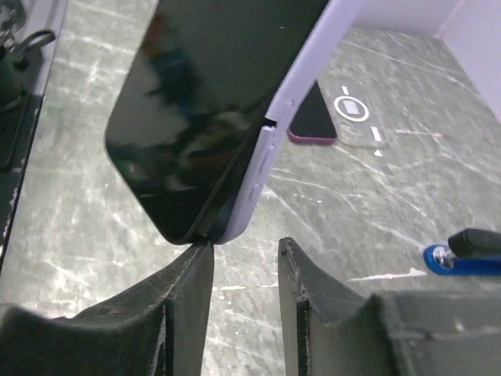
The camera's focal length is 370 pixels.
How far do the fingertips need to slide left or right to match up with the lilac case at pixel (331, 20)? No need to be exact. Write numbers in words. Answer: Twenty-four millimetres right.
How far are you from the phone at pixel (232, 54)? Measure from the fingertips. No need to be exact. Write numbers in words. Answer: Seventy-four millimetres.
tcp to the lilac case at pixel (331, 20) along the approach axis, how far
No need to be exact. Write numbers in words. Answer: Fourteen millimetres.
